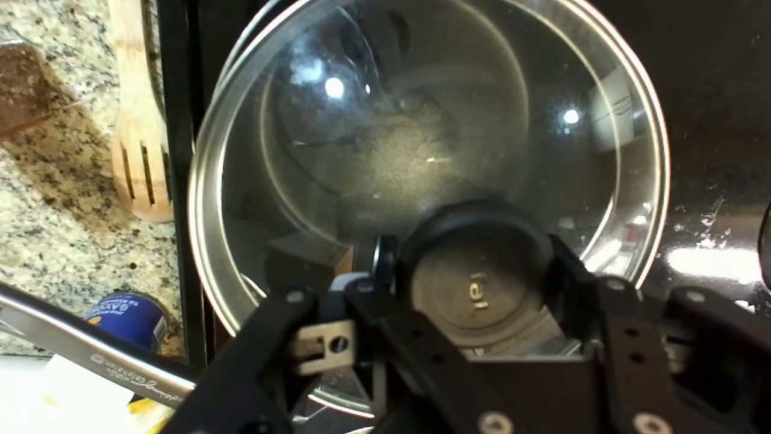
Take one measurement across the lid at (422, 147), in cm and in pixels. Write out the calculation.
Real size: about 18.8 cm
Edges: (192, 175), (662, 119)
Apparent size = sqrt((662 - 192)^2 + (175 - 119)^2) = 473 px
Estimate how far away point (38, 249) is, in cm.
37.6
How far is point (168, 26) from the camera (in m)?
0.26
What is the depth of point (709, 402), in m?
0.11
